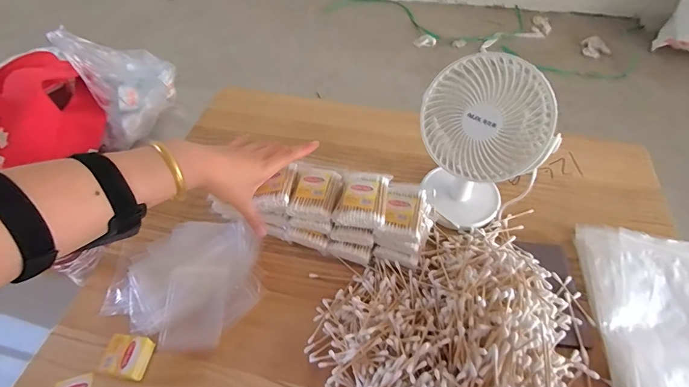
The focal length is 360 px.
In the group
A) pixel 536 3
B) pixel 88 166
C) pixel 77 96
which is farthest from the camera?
pixel 536 3

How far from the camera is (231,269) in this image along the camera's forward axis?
462 mm

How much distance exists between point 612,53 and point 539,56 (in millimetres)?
352

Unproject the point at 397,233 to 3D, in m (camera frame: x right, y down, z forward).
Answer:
(0.063, 0.048, 0.424)

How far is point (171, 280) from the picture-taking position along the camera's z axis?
44.9 cm

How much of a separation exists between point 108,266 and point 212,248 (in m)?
0.15

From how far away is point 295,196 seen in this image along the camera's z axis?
0.46 metres

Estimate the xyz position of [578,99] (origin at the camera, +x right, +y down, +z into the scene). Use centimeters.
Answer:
(94.1, -38.0, 143.0)

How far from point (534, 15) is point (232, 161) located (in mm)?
1915

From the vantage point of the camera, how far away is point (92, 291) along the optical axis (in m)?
0.47

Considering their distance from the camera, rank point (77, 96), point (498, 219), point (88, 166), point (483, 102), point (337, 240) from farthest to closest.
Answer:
point (77, 96) → point (498, 219) → point (337, 240) → point (483, 102) → point (88, 166)

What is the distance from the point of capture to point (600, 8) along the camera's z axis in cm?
175.6

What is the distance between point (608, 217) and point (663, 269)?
0.309ft

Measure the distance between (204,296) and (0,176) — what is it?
0.24 meters

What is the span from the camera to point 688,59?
61.63 inches

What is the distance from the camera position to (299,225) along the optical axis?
1.509 feet

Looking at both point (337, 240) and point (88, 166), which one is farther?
point (337, 240)

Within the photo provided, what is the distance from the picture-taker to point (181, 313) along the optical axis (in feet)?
1.41

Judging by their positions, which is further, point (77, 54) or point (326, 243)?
point (77, 54)

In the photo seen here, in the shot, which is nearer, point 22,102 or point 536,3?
point 22,102

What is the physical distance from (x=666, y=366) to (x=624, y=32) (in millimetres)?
1878

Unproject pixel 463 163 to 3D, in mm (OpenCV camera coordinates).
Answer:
(140, -36, 417)

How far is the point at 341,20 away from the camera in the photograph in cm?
176.6
